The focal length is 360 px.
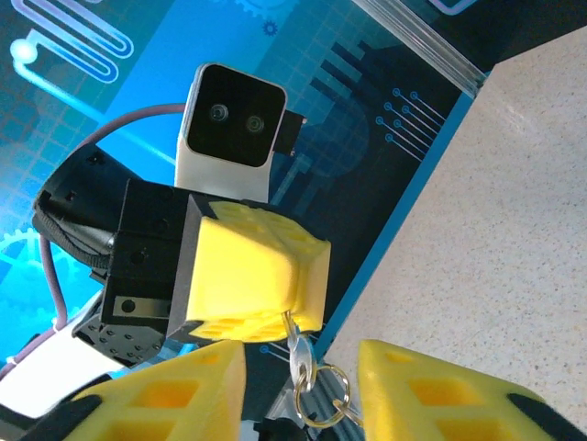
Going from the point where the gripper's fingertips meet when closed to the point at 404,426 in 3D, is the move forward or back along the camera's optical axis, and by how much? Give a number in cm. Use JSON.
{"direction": "back", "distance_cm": 3.7}

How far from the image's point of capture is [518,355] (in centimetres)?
37.9

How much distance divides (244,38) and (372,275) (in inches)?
21.18

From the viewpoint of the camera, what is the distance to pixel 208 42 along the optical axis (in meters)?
0.694

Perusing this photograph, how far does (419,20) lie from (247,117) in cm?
74.2

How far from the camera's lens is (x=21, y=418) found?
1.195ft

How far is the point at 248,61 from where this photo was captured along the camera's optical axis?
0.715 meters

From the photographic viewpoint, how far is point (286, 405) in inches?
29.12

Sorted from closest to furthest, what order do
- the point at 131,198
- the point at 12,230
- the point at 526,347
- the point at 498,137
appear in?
1. the point at 131,198
2. the point at 526,347
3. the point at 498,137
4. the point at 12,230

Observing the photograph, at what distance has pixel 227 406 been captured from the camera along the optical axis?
0.240 feet

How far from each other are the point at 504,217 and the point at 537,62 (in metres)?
0.328

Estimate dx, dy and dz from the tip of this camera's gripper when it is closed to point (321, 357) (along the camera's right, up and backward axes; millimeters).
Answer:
(54, -241, -647)

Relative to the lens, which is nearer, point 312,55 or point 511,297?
point 511,297

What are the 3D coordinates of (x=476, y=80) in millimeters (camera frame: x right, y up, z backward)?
(408, 322, -798)

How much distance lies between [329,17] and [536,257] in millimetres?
605

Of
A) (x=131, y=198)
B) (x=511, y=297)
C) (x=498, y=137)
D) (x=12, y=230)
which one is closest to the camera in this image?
(x=131, y=198)

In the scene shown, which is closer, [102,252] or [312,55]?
[102,252]

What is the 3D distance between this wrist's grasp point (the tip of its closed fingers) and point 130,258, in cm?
10.1

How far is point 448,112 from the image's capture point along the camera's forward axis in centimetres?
82.2

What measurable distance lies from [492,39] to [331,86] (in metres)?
0.323

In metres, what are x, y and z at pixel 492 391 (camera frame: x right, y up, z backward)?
(0.036, -0.030, -0.064)

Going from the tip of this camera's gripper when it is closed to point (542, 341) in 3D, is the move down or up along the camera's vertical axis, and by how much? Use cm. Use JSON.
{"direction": "down", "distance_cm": 8.5}

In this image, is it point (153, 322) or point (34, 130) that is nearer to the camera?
point (153, 322)

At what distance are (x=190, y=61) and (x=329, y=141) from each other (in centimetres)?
31.9

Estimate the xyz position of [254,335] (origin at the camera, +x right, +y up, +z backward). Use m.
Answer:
(-0.016, -0.043, -0.139)

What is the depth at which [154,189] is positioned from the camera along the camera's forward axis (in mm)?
161

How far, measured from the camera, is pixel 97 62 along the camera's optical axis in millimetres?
653
